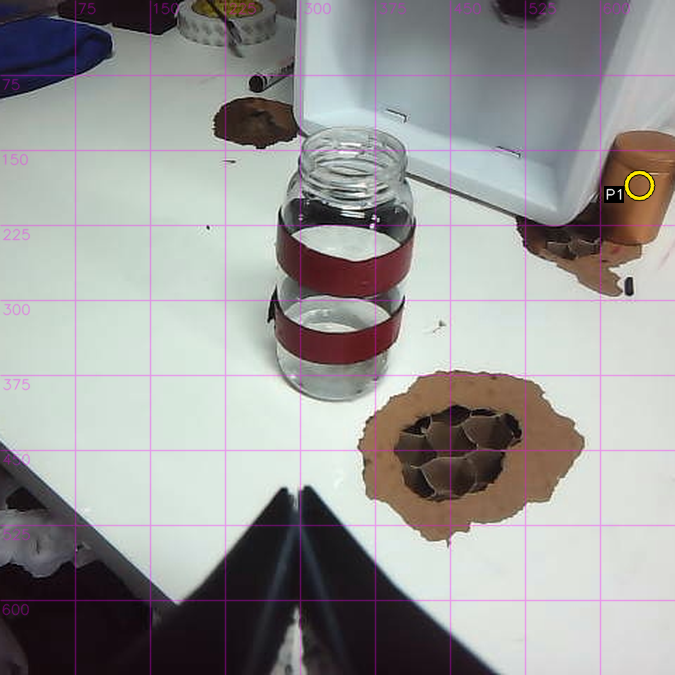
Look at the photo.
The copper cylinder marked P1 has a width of 0.05 m.
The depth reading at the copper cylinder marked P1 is 0.43 m.
